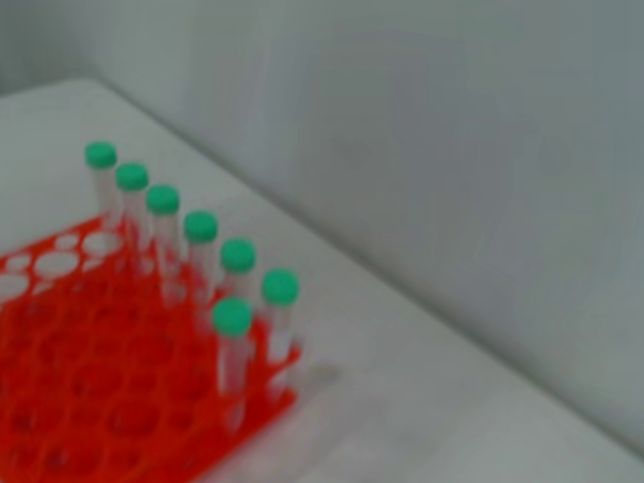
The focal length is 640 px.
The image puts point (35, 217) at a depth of 59.2 cm.
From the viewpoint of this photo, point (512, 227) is 46.7 cm away.
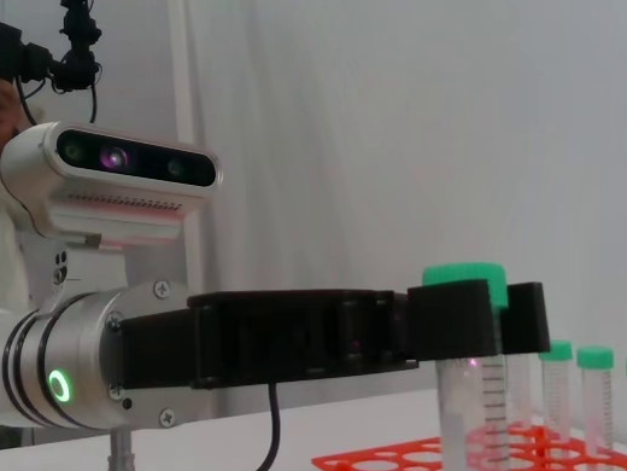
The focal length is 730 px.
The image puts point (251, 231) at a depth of 129.5 cm.
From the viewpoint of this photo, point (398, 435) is 72.6 cm away.
